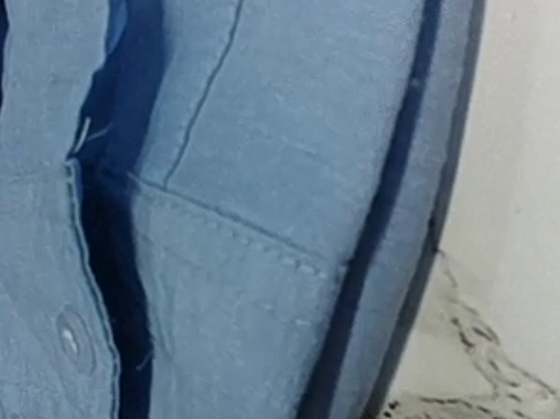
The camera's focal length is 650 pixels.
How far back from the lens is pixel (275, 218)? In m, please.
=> Estimated at 0.091 m.
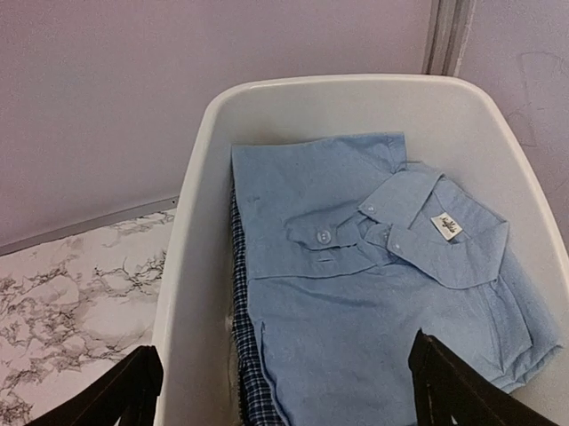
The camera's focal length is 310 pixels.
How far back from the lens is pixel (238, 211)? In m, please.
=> Estimated at 0.250 m.
